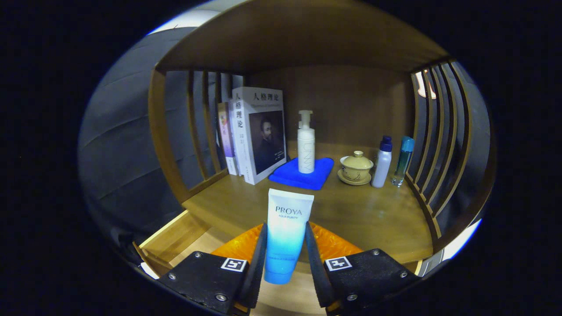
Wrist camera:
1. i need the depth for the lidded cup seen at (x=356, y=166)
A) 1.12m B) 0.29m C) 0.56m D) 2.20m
B
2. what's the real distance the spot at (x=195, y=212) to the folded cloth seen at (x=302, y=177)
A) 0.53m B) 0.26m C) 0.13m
B
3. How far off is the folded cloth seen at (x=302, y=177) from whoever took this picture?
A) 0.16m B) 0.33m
B
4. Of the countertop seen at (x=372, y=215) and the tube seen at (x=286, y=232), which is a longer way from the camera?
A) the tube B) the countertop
B
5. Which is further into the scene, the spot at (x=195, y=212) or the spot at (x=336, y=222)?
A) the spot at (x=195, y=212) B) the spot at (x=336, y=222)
A
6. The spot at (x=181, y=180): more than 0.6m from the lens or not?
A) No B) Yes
A
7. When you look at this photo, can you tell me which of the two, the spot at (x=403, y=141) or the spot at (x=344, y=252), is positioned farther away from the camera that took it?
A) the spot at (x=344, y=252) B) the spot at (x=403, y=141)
B
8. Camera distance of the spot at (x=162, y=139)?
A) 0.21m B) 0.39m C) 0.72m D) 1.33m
A
